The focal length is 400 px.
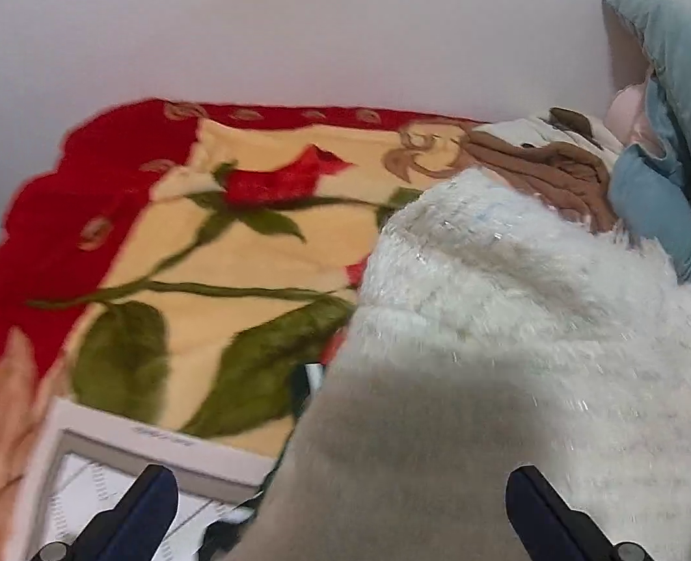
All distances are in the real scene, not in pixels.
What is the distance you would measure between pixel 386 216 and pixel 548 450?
414 millimetres

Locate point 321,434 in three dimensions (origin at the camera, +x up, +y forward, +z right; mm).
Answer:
(-57, 141, -9)

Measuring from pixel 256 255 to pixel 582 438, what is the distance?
15.71 inches

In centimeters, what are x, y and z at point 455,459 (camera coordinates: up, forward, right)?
(-6.3, 12.9, 4.0)

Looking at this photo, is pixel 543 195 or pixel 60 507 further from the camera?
pixel 543 195

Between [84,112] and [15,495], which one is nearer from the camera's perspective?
[15,495]

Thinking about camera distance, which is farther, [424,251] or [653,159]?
[653,159]

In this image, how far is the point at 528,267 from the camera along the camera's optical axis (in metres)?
0.14

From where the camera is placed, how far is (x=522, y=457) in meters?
0.13

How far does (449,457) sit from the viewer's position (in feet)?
0.42

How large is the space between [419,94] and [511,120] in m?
0.19

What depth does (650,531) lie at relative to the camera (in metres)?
0.10

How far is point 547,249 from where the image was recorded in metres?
0.14

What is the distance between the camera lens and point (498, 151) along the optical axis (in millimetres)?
603

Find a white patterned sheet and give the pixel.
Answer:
[109, 496]

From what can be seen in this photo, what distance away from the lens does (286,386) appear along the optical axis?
0.35m

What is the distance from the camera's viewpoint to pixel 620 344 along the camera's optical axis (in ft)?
0.43

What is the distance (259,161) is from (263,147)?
4.4 centimetres

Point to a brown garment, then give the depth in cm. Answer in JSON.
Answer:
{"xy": [539, 164], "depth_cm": 56.4}
